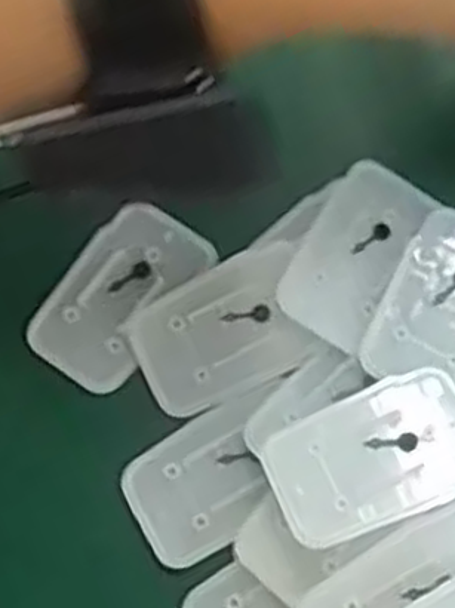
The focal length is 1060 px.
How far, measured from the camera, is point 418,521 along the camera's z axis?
0.337 metres

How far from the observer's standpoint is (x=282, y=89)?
0.418 metres

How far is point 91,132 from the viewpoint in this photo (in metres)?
0.315

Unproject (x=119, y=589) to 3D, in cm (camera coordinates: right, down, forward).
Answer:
(-4.4, 11.8, 44.9)

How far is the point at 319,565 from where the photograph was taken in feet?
1.123

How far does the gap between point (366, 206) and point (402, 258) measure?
0.025m

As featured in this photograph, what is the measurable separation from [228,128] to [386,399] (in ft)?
0.357

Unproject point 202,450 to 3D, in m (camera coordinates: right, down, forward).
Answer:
(-0.008, 0.051, 0.377)

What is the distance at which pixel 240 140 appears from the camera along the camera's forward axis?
1.014ft

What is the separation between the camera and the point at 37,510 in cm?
44.7

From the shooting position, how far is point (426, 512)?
1.106 ft

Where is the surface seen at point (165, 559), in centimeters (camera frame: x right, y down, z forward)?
(-2.1, 8.7, 36.7)

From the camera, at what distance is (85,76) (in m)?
0.314

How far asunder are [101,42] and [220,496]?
16.1 cm

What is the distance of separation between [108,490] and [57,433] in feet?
0.105

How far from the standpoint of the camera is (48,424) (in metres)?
0.445

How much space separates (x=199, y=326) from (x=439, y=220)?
9.6 cm
